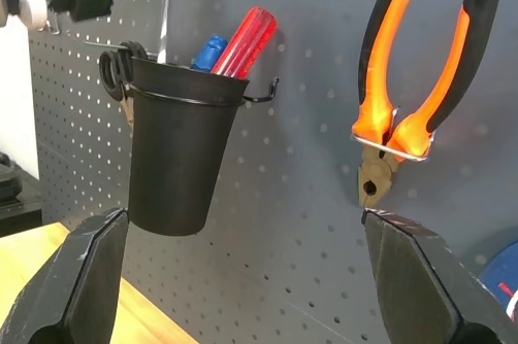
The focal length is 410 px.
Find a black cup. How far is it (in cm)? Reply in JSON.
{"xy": [185, 107], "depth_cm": 26.1}
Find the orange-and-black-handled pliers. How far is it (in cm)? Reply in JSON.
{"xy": [389, 145], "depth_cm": 23.7}
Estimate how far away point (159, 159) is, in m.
0.279
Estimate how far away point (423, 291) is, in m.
0.090
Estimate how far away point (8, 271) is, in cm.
55.4
